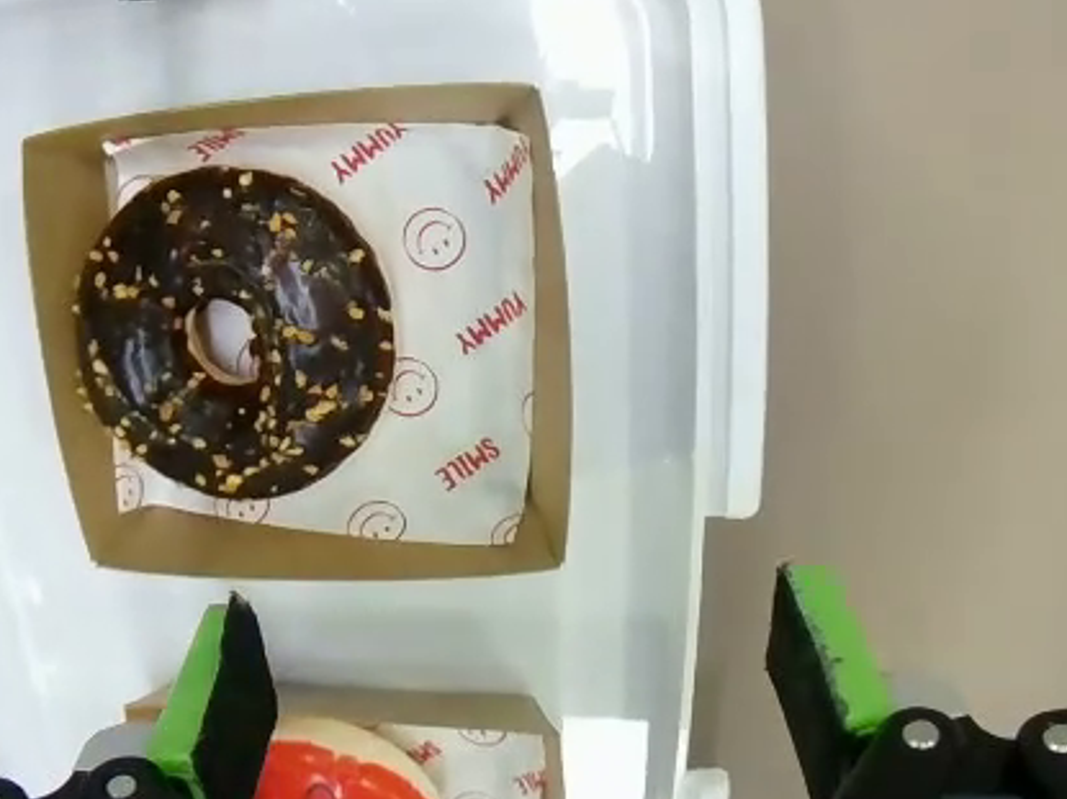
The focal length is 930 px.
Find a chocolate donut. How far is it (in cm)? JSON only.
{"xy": [248, 240], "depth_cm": 23.7}
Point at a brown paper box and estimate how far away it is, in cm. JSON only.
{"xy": [65, 183], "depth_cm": 24.6}
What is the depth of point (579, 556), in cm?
27.9
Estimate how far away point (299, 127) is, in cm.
24.8
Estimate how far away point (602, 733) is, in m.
0.292
